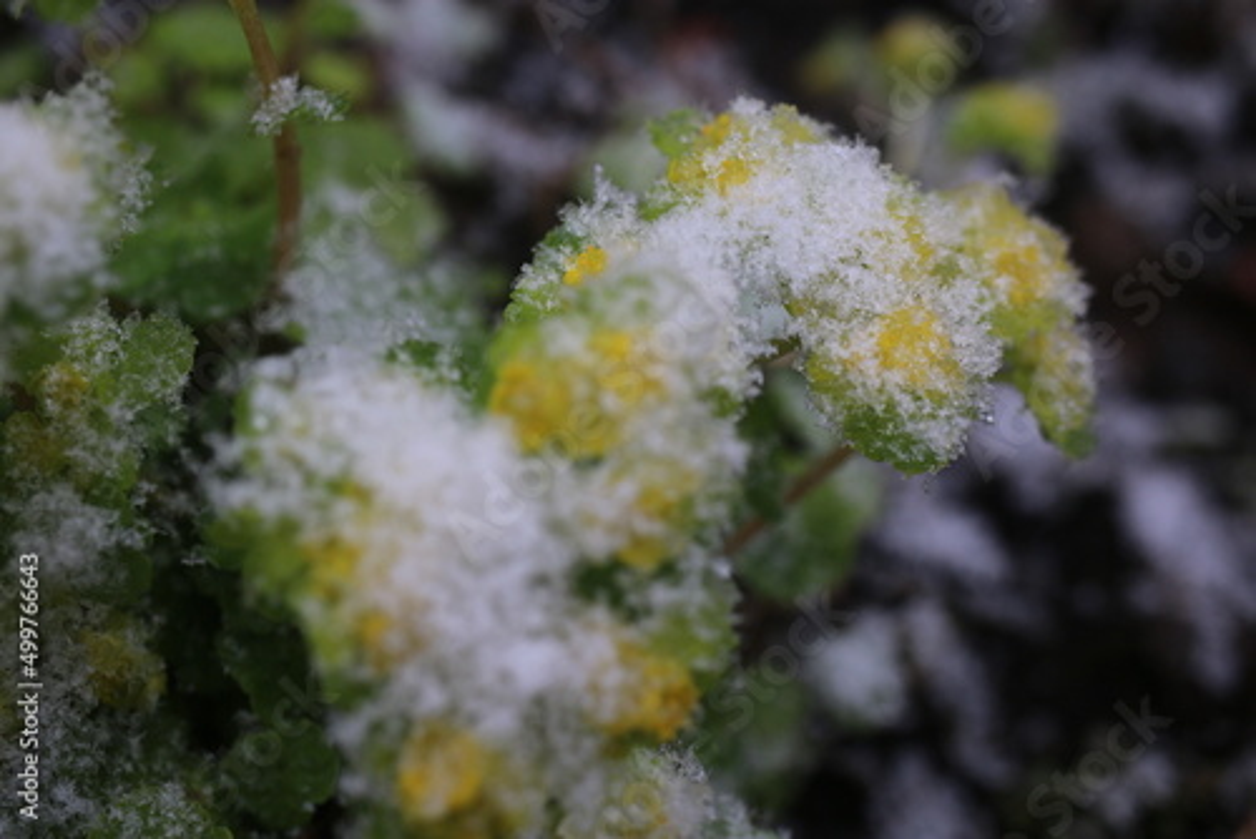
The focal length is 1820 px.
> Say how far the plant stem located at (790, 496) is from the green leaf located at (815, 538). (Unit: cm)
0.9 cm
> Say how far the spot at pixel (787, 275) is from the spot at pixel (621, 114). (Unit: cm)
8.4 cm
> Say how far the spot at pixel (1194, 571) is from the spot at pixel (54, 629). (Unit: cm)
9.9 cm
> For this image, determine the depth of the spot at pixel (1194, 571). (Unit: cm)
15.9 cm
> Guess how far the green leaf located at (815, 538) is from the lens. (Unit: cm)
13.3 cm
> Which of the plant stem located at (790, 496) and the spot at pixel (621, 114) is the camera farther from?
the spot at pixel (621, 114)
